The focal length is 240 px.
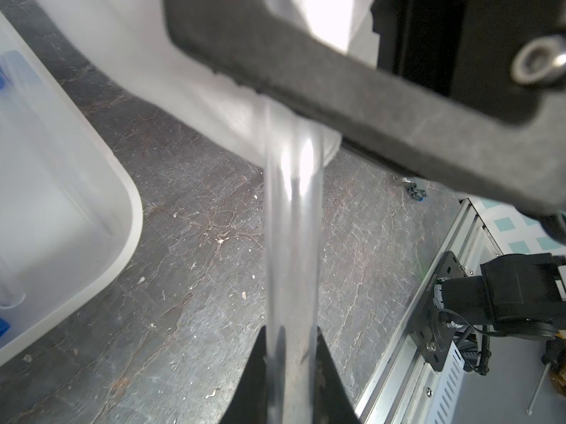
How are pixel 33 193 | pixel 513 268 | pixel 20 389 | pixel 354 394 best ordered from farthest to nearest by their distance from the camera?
pixel 513 268 > pixel 354 394 > pixel 33 193 > pixel 20 389

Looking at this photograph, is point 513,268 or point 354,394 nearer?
point 354,394

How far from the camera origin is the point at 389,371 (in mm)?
288

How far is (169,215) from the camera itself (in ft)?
0.725

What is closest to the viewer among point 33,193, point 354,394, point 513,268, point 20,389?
point 20,389

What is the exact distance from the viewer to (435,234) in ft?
1.455

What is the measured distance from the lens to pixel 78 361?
6.44 inches

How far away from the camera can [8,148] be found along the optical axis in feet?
0.587

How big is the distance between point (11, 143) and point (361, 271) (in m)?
0.361

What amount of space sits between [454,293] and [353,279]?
0.168m

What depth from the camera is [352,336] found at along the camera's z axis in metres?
0.278

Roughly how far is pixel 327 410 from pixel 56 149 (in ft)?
0.822

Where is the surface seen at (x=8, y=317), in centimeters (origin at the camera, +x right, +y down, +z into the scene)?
(-17.2, 6.1, 15.3)

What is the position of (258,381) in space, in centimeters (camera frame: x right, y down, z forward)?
(-0.7, 4.5, 6.8)

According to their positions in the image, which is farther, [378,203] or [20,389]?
[378,203]

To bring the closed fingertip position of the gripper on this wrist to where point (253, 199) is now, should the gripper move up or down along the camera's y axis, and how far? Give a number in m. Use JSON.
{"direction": "up", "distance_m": 0.062}

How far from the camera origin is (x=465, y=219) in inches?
20.54

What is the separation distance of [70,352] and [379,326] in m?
0.303

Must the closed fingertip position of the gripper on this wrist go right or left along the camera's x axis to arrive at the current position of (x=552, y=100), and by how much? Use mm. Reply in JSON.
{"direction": "right", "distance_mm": 44}

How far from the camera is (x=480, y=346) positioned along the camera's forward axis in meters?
0.391

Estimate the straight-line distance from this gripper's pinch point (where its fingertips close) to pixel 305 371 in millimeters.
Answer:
27

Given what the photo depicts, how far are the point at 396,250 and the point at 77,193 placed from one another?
39.2cm

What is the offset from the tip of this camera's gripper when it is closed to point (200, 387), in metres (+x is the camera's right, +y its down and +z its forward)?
(-0.067, 0.082, 0.096)

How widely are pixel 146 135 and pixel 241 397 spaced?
23.9 cm

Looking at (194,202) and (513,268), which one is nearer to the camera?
(194,202)

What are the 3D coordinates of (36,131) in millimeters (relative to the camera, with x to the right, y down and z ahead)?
(-194, -59, 189)

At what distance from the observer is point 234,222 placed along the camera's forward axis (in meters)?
0.250
